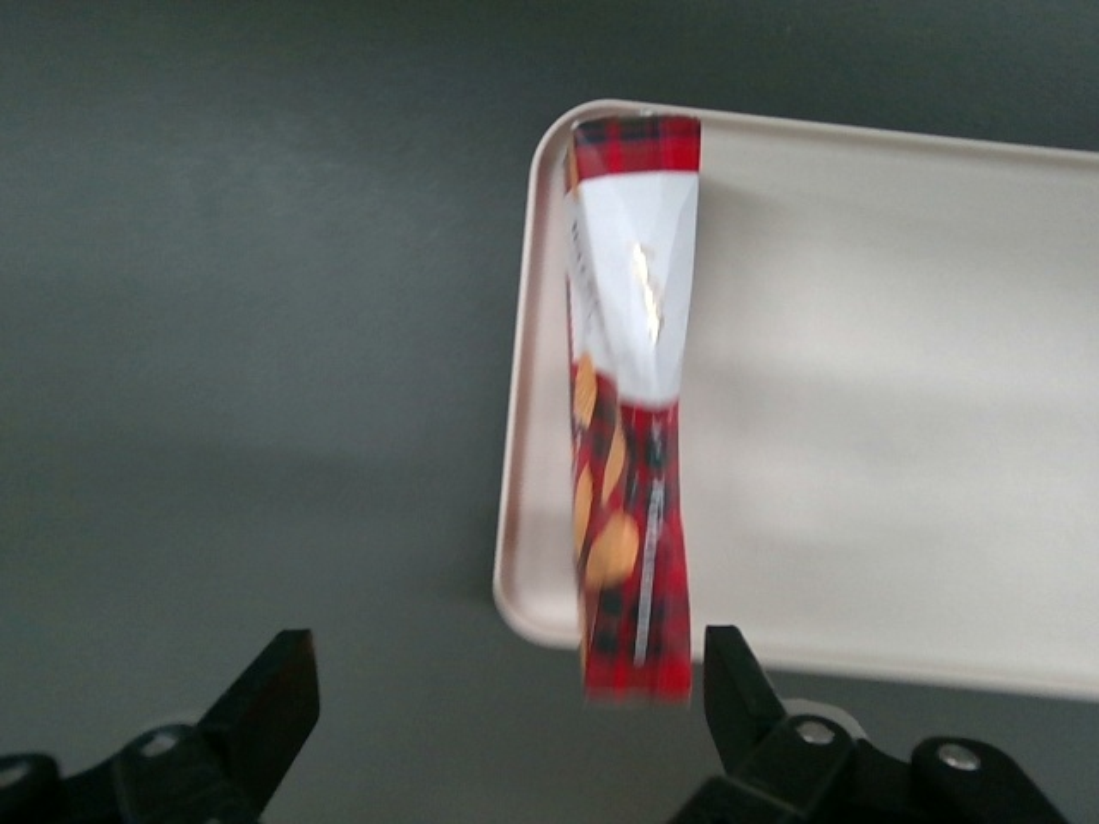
What's the span of the box at [634, 414] along its longest direction? Use centimetres.
=> 21.0 centimetres.
how wide the box at [634, 414] is? Use centimetres.
=> 4.2 centimetres.
How far away does the tray at [893, 395] sit from the point where this was shot? Use centimetres.
=> 32.4 centimetres.
